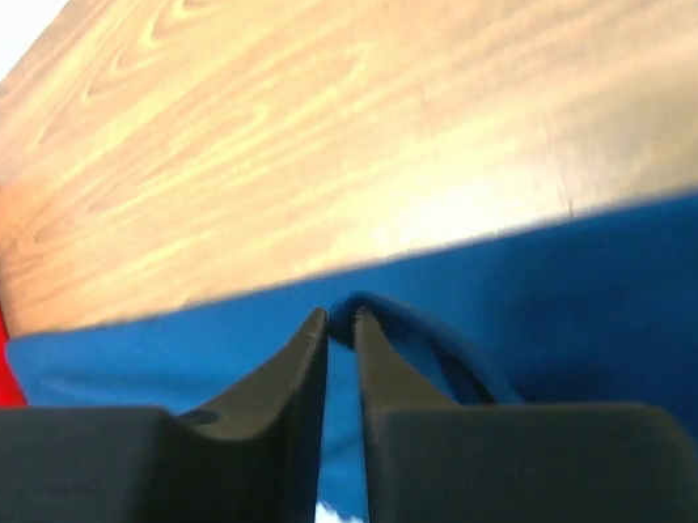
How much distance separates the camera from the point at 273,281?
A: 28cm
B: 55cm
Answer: A: 28cm
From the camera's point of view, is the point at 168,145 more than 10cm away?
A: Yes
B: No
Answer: A: Yes
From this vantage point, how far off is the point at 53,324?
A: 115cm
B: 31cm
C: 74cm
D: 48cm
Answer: D: 48cm
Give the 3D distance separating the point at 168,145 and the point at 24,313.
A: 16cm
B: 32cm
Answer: B: 32cm
